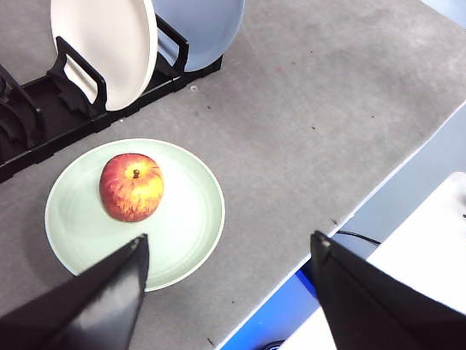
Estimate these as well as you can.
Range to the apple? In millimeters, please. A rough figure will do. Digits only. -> 424
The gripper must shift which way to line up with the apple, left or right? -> left
